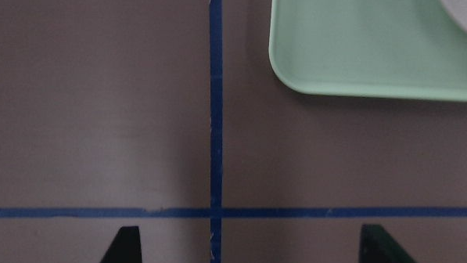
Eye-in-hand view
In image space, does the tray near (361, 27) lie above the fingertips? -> Yes.
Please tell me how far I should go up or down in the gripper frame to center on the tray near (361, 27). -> Shift 10.3 cm up to line up.
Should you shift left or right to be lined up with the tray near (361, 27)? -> Right, no doubt.
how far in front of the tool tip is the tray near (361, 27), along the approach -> I'd say 14.6 cm.
